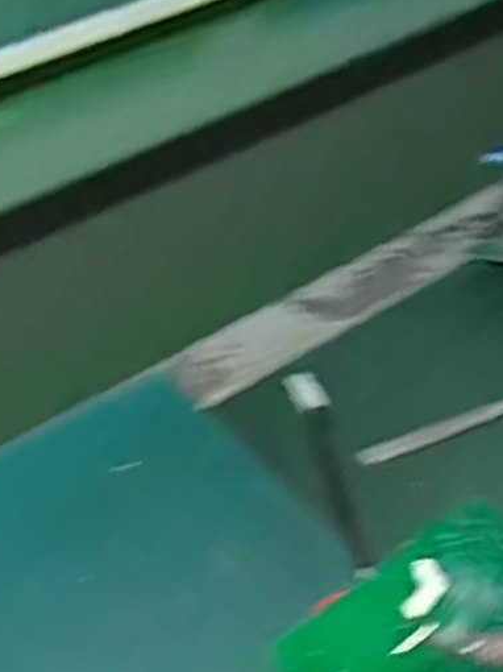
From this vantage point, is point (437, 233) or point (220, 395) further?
point (437, 233)

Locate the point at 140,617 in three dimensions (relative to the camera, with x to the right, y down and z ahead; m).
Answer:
(-0.058, 0.147, 0.431)

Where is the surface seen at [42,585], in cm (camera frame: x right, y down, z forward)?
(-11.1, 13.4, 43.8)

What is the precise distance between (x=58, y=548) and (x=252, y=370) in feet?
0.590

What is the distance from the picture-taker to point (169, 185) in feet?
3.073

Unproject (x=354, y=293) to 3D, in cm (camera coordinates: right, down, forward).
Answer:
(6.8, -2.6, 61.1)

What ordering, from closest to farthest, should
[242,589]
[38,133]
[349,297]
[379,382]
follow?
[242,589] < [349,297] < [379,382] < [38,133]

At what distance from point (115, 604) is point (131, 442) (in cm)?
9.2

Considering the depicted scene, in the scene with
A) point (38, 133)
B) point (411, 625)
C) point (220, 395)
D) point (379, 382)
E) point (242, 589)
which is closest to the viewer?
point (411, 625)

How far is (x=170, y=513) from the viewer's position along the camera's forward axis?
457 mm

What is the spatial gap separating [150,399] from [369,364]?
22.8 centimetres

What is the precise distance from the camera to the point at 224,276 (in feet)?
3.513

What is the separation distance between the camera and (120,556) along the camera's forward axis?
0.438 m

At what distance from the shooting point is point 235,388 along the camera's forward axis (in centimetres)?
55.0

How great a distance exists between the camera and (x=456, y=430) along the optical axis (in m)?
0.509

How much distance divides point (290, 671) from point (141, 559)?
0.152m

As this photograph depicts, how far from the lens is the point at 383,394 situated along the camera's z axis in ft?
2.254

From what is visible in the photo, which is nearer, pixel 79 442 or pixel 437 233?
pixel 79 442

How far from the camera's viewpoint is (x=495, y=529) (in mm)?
365

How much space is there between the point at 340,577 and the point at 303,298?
234 mm

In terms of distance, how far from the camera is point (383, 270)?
623 millimetres

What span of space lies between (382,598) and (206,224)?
688 mm

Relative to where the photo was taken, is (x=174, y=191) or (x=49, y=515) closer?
(x=49, y=515)
